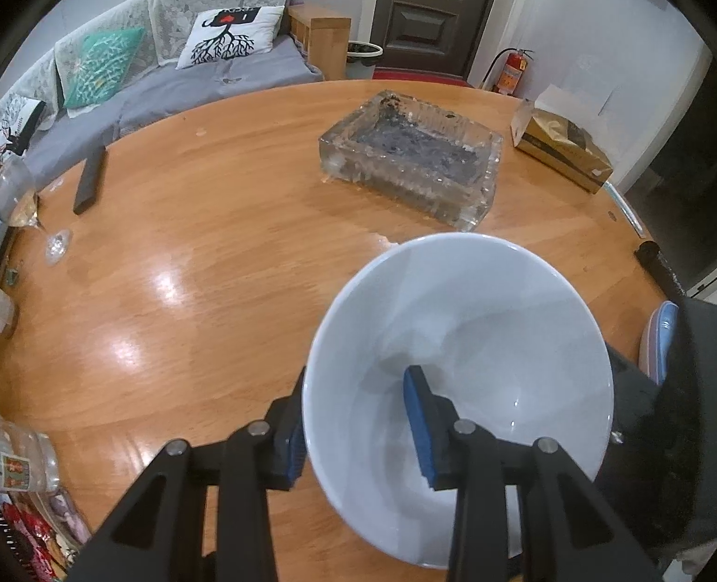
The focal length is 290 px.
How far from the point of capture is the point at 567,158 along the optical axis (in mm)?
307

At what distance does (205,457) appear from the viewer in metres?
0.07

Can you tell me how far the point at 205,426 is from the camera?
0.15 metres

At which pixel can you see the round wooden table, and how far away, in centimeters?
(201, 274), 19.9 centimeters

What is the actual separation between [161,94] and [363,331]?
3.388ft

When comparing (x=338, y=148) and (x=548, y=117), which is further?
(x=548, y=117)

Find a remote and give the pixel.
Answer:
(91, 181)

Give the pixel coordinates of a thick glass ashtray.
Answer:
(411, 157)

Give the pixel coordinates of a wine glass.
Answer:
(24,209)

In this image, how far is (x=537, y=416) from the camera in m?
0.12

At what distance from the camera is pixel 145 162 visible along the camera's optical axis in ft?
0.85

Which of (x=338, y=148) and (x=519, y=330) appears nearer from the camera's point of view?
(x=519, y=330)

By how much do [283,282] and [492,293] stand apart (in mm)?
141

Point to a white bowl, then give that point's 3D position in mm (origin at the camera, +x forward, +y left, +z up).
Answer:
[462, 330], at (148, -57, -21)

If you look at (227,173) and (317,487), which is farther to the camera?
(227,173)

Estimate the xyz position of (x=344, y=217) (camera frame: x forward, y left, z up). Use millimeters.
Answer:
(237, 12, 63)

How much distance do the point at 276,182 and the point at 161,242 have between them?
0.12m

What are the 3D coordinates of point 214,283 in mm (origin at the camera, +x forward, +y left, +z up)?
(196, 108, 7)

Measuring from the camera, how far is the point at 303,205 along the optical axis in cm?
24.0

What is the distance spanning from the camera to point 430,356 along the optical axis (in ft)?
0.48

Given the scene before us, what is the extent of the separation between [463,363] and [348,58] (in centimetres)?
134.3

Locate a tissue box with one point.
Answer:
[564, 143]

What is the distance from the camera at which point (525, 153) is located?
0.35 metres
